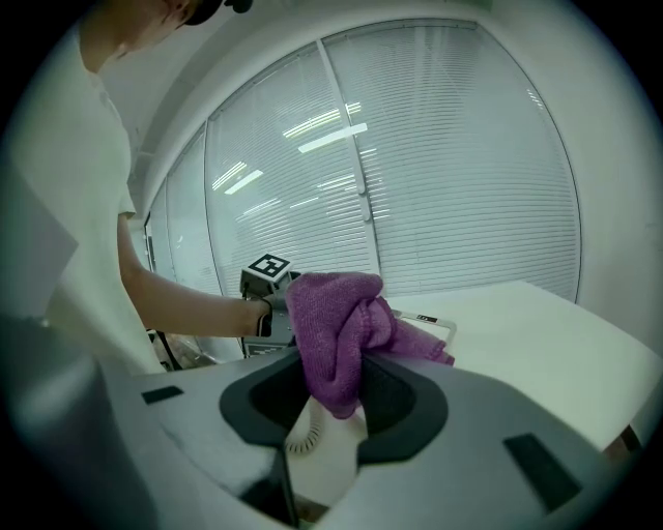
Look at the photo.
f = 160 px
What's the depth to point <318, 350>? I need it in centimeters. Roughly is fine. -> 8 cm
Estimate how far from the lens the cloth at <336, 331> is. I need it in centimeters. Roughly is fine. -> 9 cm
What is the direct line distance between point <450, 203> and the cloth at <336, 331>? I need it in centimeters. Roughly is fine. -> 66 cm
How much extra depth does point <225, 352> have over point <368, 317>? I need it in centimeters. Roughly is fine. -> 125 cm
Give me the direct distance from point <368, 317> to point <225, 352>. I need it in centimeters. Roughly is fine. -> 193 cm
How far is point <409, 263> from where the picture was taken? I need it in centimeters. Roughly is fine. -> 59 cm
